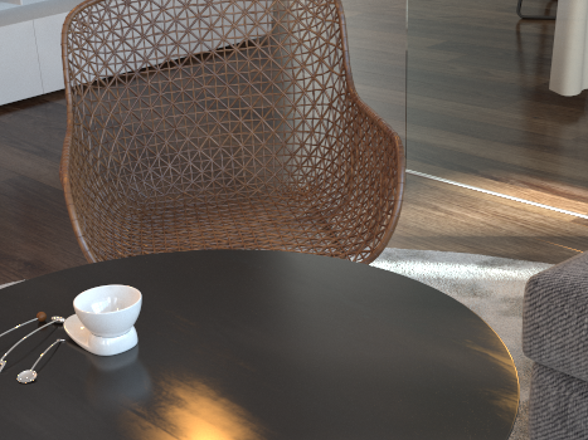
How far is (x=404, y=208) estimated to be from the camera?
328 centimetres

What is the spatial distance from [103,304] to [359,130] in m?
1.29

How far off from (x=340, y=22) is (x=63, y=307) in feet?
4.43

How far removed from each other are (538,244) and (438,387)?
1703 mm

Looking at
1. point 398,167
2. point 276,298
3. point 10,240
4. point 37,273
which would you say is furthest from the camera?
point 10,240

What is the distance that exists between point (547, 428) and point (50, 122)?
9.79ft

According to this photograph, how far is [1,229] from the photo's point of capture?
3.30 metres

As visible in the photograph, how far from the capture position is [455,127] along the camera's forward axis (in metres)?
3.39

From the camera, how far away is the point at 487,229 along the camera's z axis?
10.1 ft

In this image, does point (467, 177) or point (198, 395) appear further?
point (467, 177)

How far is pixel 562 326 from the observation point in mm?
1768

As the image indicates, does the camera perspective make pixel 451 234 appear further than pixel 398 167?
Yes

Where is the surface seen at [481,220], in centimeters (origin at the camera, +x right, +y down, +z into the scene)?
(51, 1, 315)

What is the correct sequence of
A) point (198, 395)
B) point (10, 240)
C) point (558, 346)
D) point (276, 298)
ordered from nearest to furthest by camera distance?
point (198, 395) → point (276, 298) → point (558, 346) → point (10, 240)

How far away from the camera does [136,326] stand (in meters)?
1.53

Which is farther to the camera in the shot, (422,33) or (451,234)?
(422,33)

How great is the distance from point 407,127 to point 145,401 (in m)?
2.31

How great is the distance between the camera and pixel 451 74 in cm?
335

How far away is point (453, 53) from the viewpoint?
3324mm

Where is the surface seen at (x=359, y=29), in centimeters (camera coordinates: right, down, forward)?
(30, -90, 561)

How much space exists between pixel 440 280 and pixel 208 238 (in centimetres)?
58

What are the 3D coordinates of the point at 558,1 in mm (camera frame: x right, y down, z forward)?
(660, -541, 3030)

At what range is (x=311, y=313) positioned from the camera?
1543 mm
